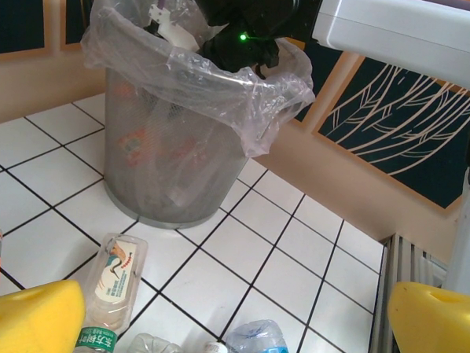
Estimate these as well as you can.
Prompt: is the beige-labelled bottle at x=111, y=280 too far away for the fingertips if they can only reach 20 cm? Answer yes or no.
Response: yes

Prompt: Are the fingers to the right of the bin at x=178, y=142? Answer yes or no.
Response: yes

Prompt: Is 16 cm forward too far, in the sense that the gripper's fingertips would go past the bin at x=178, y=142? Answer yes or no.
Response: no

Prompt: Relative to the photo, should the bin at x=178, y=142 be pushed down or up so it arrives at the beige-labelled bottle at x=111, y=280?
Response: down

